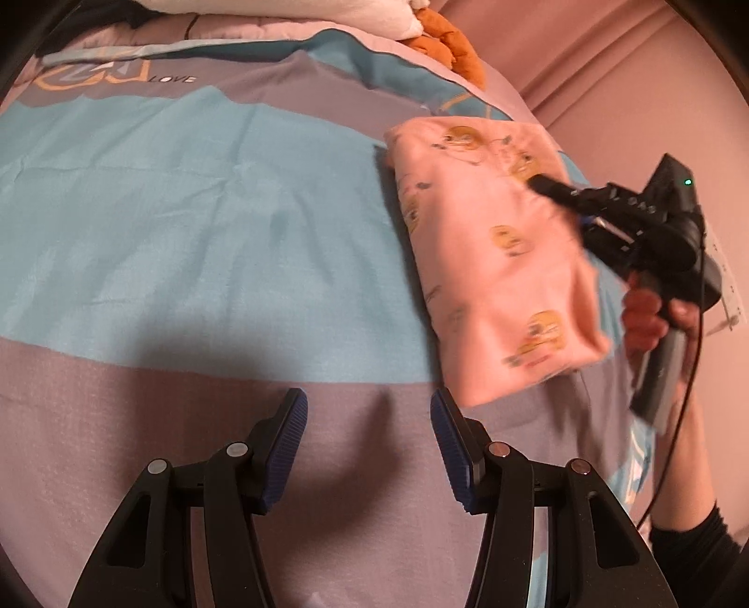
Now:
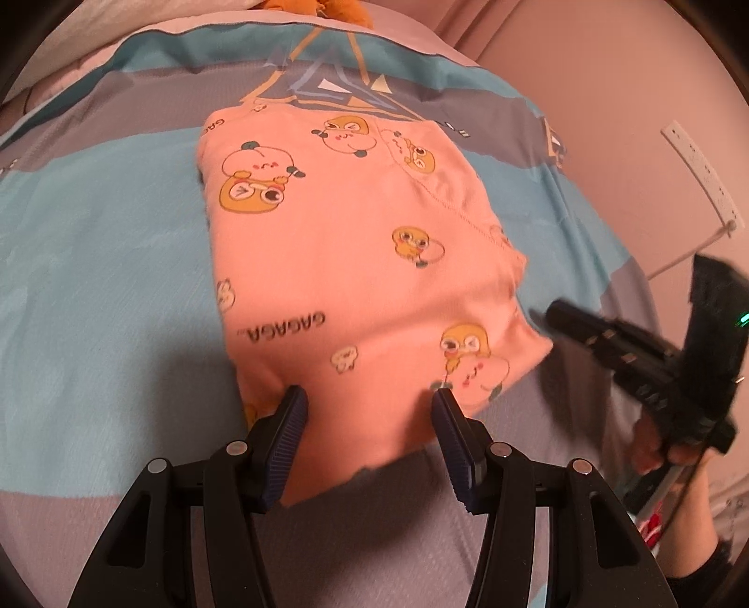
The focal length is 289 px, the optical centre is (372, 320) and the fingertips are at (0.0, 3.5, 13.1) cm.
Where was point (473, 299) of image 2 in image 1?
[555, 292]
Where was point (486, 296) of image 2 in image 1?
[565, 291]
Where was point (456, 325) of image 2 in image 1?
[543, 312]
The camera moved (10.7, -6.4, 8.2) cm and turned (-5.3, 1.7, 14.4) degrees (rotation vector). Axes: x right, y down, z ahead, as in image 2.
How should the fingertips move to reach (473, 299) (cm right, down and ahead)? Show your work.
Match in image 1: (555, 292)
Lens distortion: too large to triangulate
Estimated depth ≈ 14.4 cm
Right of the camera ≈ 5.3 cm
Down from the camera ≈ -1.1 cm
From the fingertips = (right, down, depth) - fingertips = (5.3, -1.1, 14.4) - (0.0, 3.5, 13.1) = (5.3, -4.6, 1.3) cm
Between the fingers? no
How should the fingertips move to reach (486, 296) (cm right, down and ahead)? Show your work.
Match in image 1: (565, 291)
Lens distortion: too large to triangulate
Estimated depth ≈ 14.9 cm
Right of the camera ≈ 6.2 cm
Down from the camera ≈ -1.3 cm
From the fingertips = (right, down, depth) - fingertips = (6.2, -1.3, 14.9) - (0.0, 3.5, 13.1) = (6.2, -4.8, 1.8) cm
Between the fingers? no
